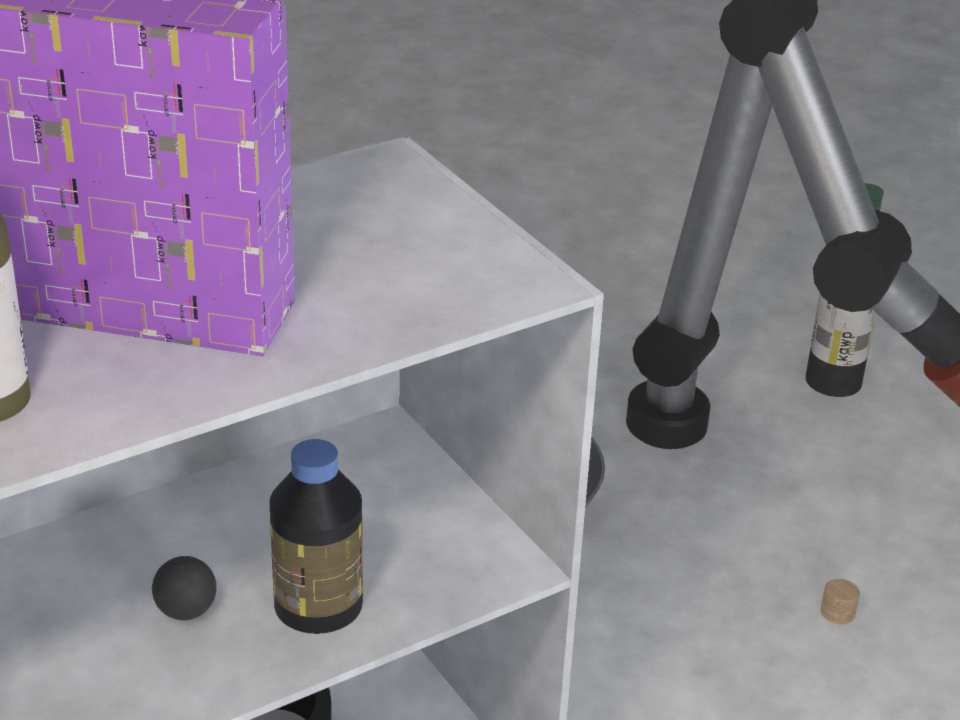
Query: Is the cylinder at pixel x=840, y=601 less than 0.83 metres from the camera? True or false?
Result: False
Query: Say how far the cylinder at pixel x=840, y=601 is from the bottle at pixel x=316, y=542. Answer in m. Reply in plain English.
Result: Looks like 0.59 metres.
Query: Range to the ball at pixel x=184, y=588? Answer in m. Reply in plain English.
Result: Close to 1.13 metres.
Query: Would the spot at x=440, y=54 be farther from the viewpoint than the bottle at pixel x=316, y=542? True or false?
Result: True
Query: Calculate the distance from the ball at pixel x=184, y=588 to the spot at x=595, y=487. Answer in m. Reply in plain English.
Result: I get 0.56 metres.
